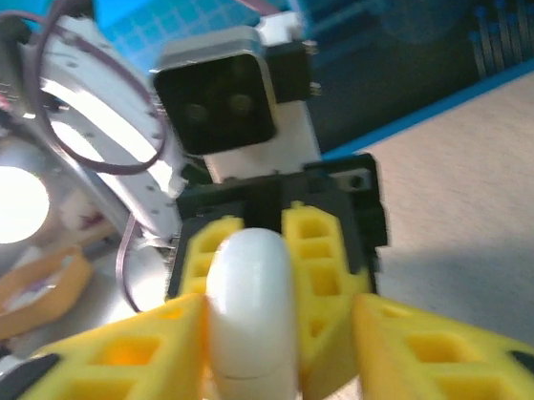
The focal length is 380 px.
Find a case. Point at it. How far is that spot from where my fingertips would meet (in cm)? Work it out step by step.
Where the fingertips would meet: pixel (282, 313), depth ~ 9.3 cm
Case: pixel (248, 300), depth ~ 8.2 cm
Ahead = object depth - fingertip depth = 8.2 - 9.3 = -1.1 cm
Right of the fingertips ~ -0.7 cm
Down from the fingertips ~ -0.7 cm
Total distance = sqrt(ahead**2 + right**2 + down**2) = sqrt((-1.1)**2 + (-0.7)**2 + (-0.7)**2) = 1.5 cm
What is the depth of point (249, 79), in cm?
13.4
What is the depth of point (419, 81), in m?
0.748
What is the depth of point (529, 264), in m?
0.385
